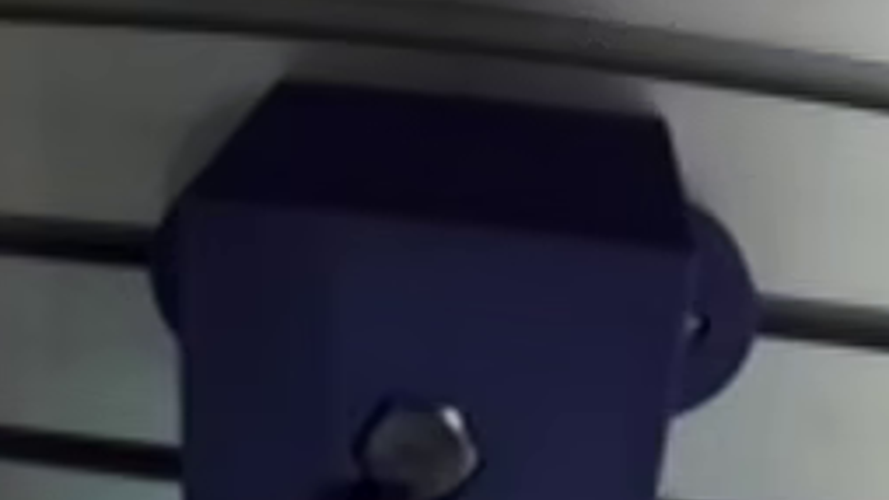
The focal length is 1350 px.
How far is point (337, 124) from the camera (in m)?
0.223
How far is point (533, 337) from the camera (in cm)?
19.2
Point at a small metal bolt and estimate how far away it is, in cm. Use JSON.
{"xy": [425, 428], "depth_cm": 19.6}
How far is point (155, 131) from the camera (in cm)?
24.8
